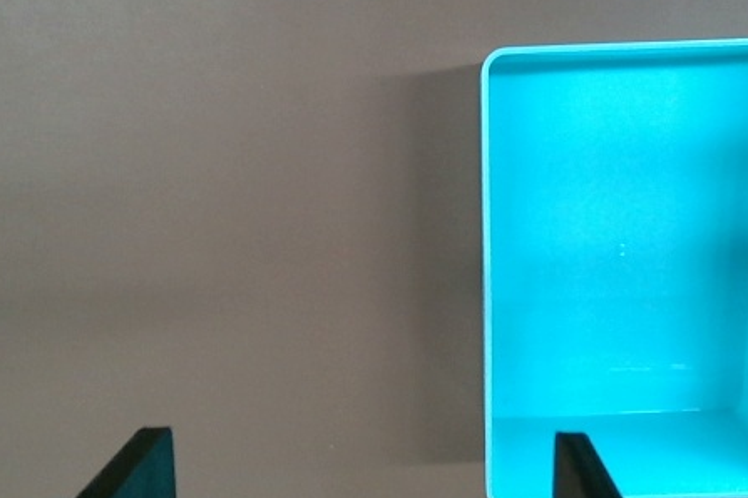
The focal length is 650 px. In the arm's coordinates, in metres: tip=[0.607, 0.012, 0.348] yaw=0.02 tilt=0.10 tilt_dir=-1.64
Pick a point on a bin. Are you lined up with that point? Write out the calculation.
Bin: pixel (626, 243)
Where the gripper would land: (398, 191)
Gap right in the image ≈ 0.182 m
Gap up in the image ≈ -0.043 m
Image right, in the arm's axes = (cos(yaw), sin(yaw)) = (cos(0.02), sin(0.02)) = (1.000, 0.020)
Image up, in the arm's axes = (-sin(yaw), cos(yaw)) = (-0.020, 1.000)
Move = gap right × image right + gap up × image up = 0.182 × (1.000, 0.020) + (-0.043) × (-0.020, 1.000) = (0.183, -0.039) m
Goal = tip + move = (0.607, 0.012) + (0.183, -0.039) = (0.790, -0.027) m
Length of the move = √(0.183² + (-0.039)²) = 0.187 m
Lined up (within 0.02 m)? 0.187 ≥ 0.02, so no
